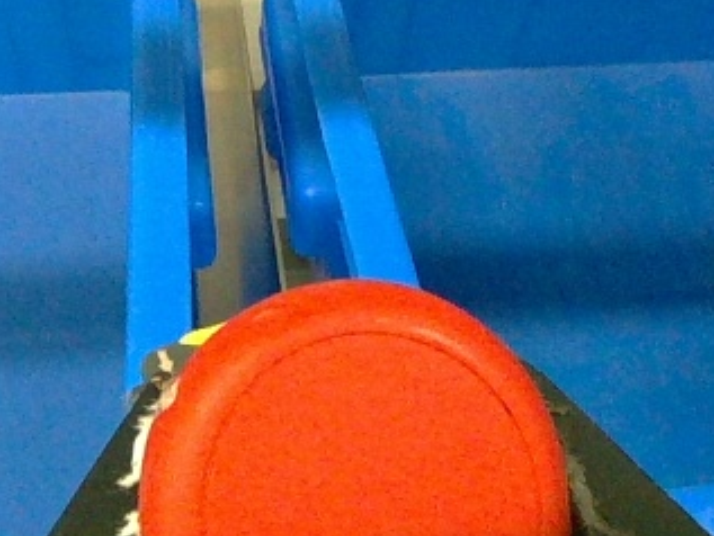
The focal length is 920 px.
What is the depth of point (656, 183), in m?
0.460
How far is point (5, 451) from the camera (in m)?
0.357
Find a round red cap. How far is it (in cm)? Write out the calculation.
Pixel: (359, 514)
Endpoints: (140, 498), (566, 498)
Apparent size = 566 − 140 = 426 px
Actual size ≈ 3.4 cm
Depth = focal length × actual size ÷ apparent size = 920 × 3.4 ÷ 426 = 7.3 cm
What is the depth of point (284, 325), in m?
0.074
